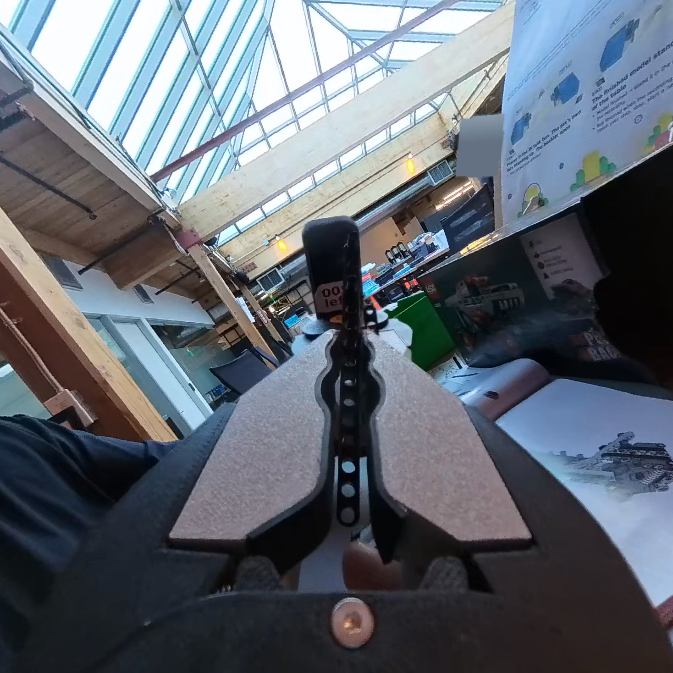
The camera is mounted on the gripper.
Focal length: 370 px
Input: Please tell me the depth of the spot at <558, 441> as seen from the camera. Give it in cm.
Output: Looks like 25 centimetres.
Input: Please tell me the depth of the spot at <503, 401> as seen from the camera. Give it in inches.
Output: Its depth is about 13 inches.
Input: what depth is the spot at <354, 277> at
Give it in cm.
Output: 17 centimetres, roughly.
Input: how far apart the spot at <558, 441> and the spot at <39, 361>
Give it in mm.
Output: It comes to 1264 millimetres.
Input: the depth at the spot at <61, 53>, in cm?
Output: Its depth is about 394 centimetres.
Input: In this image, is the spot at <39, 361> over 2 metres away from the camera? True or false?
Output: false
